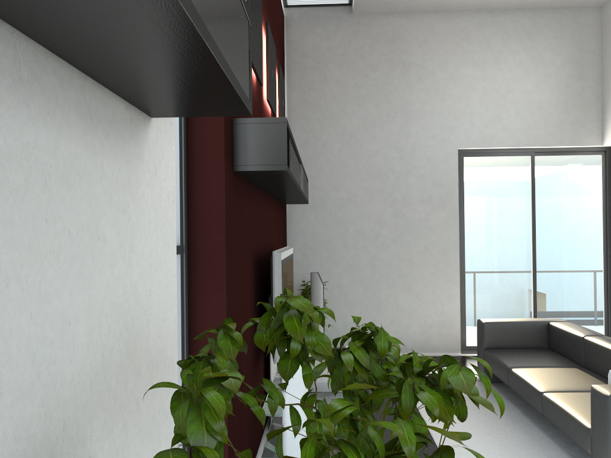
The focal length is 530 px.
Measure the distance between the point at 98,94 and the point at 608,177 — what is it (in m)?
7.23

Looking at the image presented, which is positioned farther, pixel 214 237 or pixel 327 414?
pixel 214 237

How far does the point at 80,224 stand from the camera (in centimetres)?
112

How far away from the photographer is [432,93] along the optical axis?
692 centimetres

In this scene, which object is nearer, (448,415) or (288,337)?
(448,415)

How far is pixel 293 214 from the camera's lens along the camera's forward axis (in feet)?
22.9

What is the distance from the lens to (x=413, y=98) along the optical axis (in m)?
6.93

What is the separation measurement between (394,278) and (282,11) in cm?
372

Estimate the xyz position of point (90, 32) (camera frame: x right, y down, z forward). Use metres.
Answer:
(-0.37, -0.34, 0.91)

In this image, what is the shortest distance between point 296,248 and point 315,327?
19.4 feet

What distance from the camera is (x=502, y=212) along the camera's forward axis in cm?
698

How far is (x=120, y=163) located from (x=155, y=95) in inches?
7.7

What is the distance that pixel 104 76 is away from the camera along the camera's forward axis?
1.17 meters

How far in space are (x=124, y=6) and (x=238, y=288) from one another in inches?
94.7

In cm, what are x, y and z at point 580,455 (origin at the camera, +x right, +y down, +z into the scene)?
(197, 162, 379)

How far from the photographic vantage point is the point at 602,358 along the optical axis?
4.44 meters

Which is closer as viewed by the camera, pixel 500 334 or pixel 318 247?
pixel 500 334

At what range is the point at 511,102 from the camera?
22.6 feet

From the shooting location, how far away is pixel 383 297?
6929mm

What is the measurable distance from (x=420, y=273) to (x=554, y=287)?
1784 mm

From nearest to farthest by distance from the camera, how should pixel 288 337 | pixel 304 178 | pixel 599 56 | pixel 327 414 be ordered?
1. pixel 327 414
2. pixel 288 337
3. pixel 304 178
4. pixel 599 56

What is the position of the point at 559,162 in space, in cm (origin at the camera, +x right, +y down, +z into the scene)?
(335, -88, 697)

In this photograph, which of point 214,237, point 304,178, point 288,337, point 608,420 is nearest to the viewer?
point 288,337
